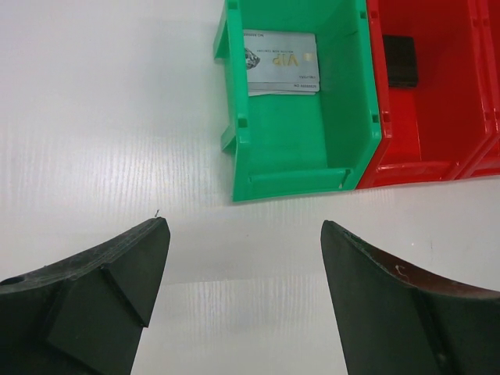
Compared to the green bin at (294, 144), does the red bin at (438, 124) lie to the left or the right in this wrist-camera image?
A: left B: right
B: right
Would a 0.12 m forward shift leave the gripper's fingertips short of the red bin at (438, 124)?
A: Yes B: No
A: Yes
